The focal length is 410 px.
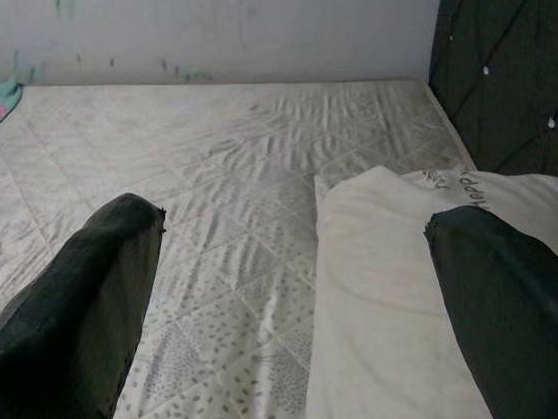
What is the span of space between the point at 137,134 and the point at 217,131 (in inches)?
8.04

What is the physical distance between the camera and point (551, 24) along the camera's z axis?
1.879 ft

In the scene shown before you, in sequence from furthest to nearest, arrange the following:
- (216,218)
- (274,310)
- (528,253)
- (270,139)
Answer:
(270,139), (216,218), (274,310), (528,253)

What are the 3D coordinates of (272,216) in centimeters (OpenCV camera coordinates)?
(-1.3, 1.1, 73.4)

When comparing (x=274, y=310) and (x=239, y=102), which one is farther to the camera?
(x=239, y=102)

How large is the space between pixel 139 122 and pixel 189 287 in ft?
2.116

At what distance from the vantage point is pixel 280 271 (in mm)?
625

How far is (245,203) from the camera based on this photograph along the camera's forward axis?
0.763 meters

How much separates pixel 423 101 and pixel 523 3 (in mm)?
427

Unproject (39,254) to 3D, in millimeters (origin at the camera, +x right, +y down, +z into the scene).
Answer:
(-400, 75, 671)

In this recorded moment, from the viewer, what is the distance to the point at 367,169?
843 millimetres

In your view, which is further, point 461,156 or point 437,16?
point 437,16

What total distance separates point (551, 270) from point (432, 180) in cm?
48.5

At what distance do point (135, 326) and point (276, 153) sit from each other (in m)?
0.839

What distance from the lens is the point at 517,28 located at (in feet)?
2.178

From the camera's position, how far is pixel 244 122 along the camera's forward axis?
1041 millimetres

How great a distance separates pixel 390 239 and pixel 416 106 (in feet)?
2.274

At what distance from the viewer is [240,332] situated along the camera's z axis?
538mm

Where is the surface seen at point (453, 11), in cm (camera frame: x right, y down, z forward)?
(40.6, -46.2, 96.2)

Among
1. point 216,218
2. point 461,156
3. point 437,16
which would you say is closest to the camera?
point 216,218

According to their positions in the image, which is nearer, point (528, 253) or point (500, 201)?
point (528, 253)

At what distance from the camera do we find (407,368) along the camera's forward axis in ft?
1.089

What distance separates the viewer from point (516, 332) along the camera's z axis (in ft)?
0.242
